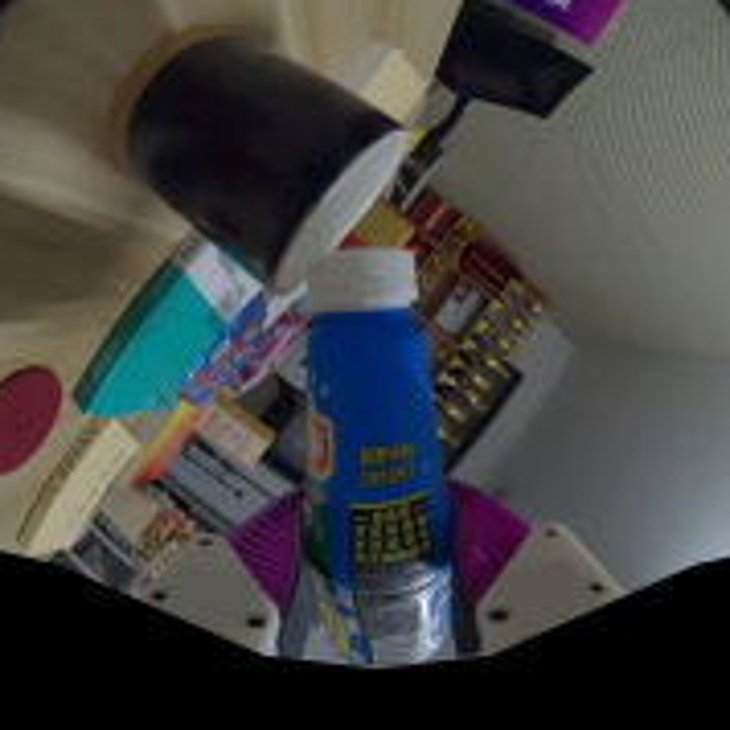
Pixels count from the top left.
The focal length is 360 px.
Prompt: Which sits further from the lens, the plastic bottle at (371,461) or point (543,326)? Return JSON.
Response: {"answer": "point (543,326)"}

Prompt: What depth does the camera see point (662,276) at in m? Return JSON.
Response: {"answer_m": 1.66}

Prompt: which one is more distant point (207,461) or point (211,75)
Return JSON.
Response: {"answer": "point (207,461)"}

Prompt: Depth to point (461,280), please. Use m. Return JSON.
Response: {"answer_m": 3.21}

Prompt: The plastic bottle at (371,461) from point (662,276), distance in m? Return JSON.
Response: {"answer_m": 2.53}

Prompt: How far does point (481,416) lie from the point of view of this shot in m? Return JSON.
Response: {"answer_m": 3.56}

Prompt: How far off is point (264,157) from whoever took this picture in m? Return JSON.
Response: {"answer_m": 0.09}

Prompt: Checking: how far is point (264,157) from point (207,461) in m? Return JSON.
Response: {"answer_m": 3.97}

